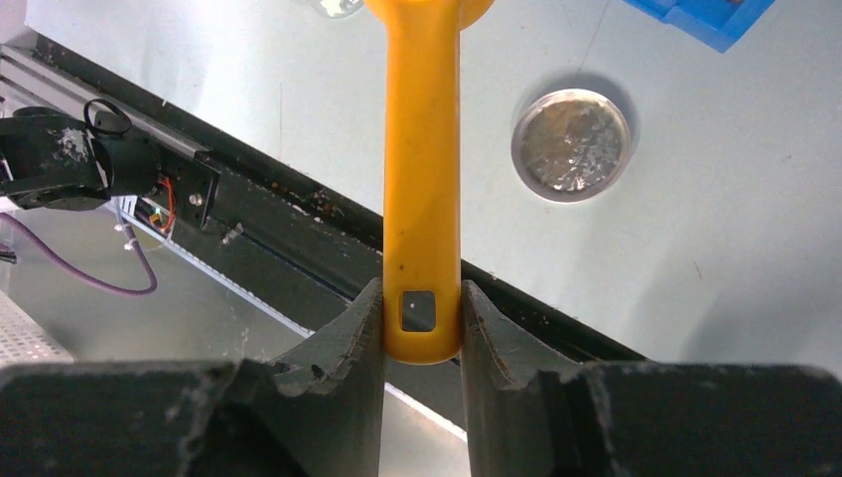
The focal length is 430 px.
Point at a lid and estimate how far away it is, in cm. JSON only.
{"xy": [572, 144], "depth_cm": 33.3}
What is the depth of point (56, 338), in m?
0.639
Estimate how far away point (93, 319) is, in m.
0.600
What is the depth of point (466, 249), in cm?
38.2
